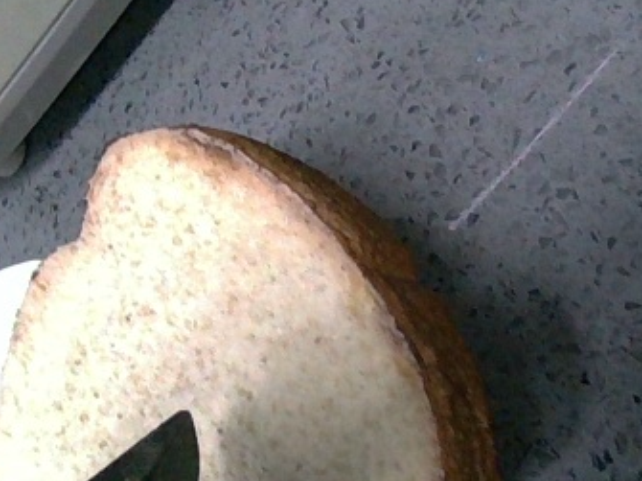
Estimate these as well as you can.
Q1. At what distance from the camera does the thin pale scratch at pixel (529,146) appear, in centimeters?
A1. Estimated at 13.1 centimeters.

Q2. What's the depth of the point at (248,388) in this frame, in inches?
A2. I'd estimate 4.4 inches.

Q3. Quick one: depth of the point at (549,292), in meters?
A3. It's 0.123 meters away.

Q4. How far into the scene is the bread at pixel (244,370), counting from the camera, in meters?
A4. Estimated at 0.113 meters.

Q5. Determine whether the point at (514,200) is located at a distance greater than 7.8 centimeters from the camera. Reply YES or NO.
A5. YES

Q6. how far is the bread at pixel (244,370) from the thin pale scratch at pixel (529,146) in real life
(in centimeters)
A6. Straight line: 6.2 centimeters.

